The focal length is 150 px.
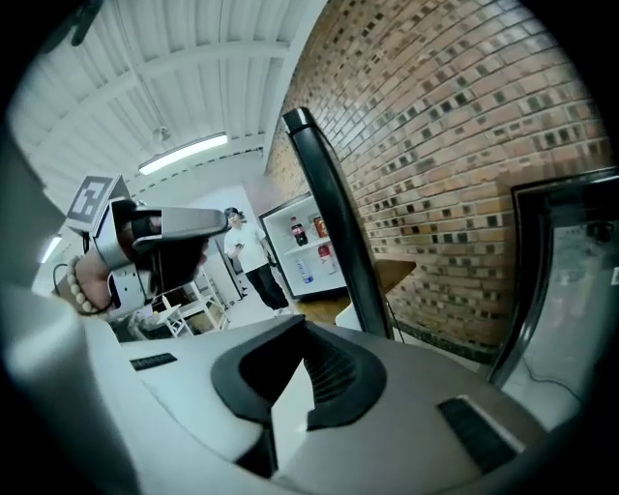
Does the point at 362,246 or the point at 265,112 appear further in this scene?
the point at 265,112

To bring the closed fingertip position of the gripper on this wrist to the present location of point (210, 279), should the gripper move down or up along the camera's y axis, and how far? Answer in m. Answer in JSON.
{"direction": "down", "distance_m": 0.859}

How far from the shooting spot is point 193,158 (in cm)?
189.3

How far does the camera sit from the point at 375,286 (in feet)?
0.515

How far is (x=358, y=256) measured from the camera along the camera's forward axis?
0.153 meters

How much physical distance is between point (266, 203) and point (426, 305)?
3.828 m

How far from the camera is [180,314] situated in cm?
153.8

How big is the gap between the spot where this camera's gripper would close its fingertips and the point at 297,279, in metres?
0.692

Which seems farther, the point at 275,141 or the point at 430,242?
the point at 275,141

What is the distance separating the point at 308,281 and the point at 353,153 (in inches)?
34.26

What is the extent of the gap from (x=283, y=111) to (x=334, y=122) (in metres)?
0.891

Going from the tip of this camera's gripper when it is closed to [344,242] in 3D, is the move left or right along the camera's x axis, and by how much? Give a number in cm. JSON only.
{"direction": "right", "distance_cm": 4.8}

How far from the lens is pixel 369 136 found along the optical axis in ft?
2.316

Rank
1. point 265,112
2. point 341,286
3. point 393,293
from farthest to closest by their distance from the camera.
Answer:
point 265,112 > point 393,293 > point 341,286

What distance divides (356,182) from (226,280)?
3476 mm

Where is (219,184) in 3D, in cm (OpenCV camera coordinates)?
(-169.1, -109.3, 248.8)

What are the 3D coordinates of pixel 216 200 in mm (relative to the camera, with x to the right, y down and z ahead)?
(-3253, -1441, 4696)

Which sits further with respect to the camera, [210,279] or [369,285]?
[210,279]

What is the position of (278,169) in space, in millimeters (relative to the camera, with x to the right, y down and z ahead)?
(-447, -1115, 2148)

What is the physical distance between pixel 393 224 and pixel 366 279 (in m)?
0.833

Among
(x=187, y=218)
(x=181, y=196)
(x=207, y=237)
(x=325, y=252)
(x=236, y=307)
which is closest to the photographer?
(x=187, y=218)

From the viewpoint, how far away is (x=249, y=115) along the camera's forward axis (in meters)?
1.689

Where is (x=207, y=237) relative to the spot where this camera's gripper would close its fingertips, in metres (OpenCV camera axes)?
(-0.107, -0.057, 0.043)

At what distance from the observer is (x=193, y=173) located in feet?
7.196

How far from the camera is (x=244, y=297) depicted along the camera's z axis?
341.1 cm

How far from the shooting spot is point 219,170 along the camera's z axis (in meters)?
2.428

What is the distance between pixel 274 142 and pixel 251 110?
60.4 cm
